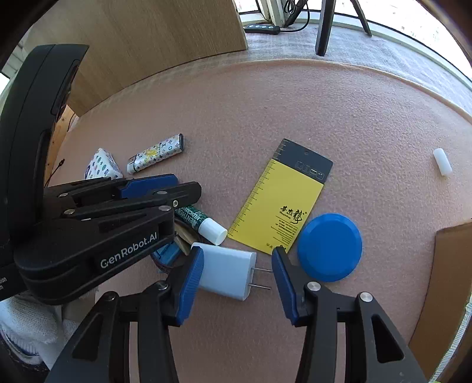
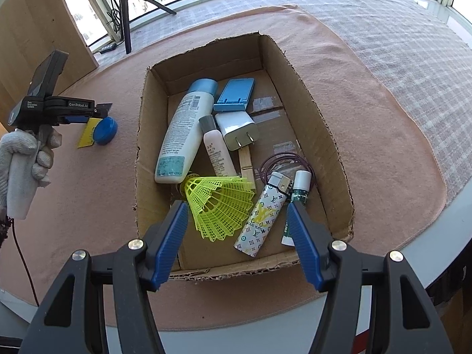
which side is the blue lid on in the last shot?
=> Left
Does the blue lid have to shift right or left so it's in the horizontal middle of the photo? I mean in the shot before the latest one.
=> Left
